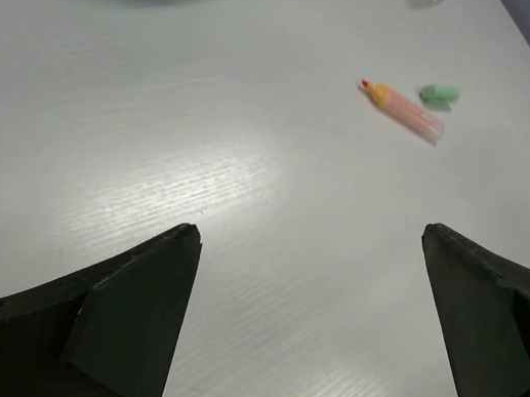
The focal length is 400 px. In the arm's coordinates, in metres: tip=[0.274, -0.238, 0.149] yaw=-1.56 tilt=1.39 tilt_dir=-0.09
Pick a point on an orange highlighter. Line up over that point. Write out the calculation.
Orange highlighter: at (385, 98)
Where the gripper would land: (216, 300)
Offset right in the picture ≈ 0.139 m
Offset up in the picture ≈ 0.206 m
Picture right, in the arm's axes = (cos(yaw), sin(yaw)) = (cos(-1.56), sin(-1.56)) = (0.011, -1.000)
Picture up, in the arm's axes = (-sin(yaw), cos(yaw)) = (1.000, 0.011)
Move = offset right * picture right + offset up * picture up = 0.139 * (0.011, -1.000) + 0.206 * (1.000, 0.011) = (0.208, -0.137) m
Target = tip + move = (0.274, -0.238) + (0.208, -0.137) = (0.482, -0.375) m
Distance to move = sqrt(0.208^2 + (-0.137)^2) = 0.249 m
Lined up before moving (within 0.02 m)? 0.249 >= 0.02, so no
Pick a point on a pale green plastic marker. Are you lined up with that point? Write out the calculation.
Pale green plastic marker: at (433, 94)
Where the gripper would land: (216, 300)
Offset right in the picture ≈ 0.204 m
Offset up in the picture ≈ 0.235 m
Picture right, in the arm's axes = (cos(yaw), sin(yaw)) = (cos(-1.56), sin(-1.56)) = (0.011, -1.000)
Picture up, in the arm's axes = (-sin(yaw), cos(yaw)) = (1.000, 0.011)
Move = offset right * picture right + offset up * picture up = 0.204 * (0.011, -1.000) + 0.235 * (1.000, 0.011) = (0.237, -0.201) m
Target = tip + move = (0.274, -0.238) + (0.237, -0.201) = (0.511, -0.439) m
Distance to move = sqrt(0.237^2 + (-0.201)^2) = 0.311 m
Lined up (within 0.02 m)? 0.311 >= 0.02, so no
